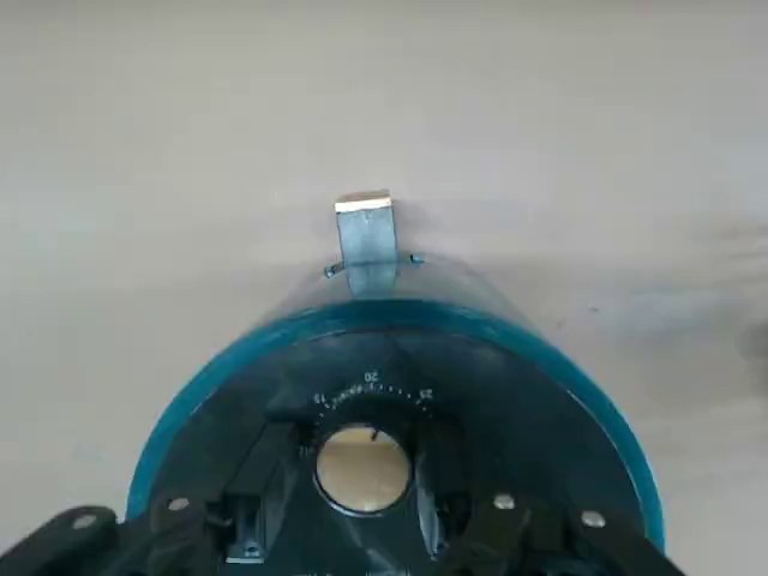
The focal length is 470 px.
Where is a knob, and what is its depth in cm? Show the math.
Position in the image: (363, 466)
Edges: (333, 434), (391, 502)
Span in pixels = sqrt((391 - 333)**2 + (502 - 434)**2) = 89 px
True span ~ 2.9 cm
Distance from the camera = focal length * true span / span in pixels = 470 * 2.9 / 89 = 15.3 cm
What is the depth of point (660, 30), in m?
0.39
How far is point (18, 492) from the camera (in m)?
0.47
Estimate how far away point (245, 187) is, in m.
0.42
